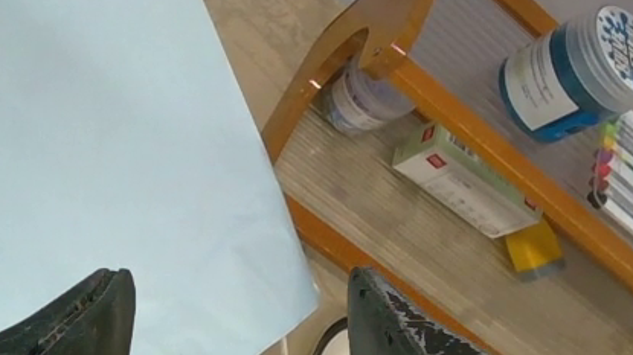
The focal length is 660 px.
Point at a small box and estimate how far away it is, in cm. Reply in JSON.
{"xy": [435, 162], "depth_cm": 50.9}
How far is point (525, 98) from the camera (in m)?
0.40
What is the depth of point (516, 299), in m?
0.58
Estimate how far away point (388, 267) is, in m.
0.52
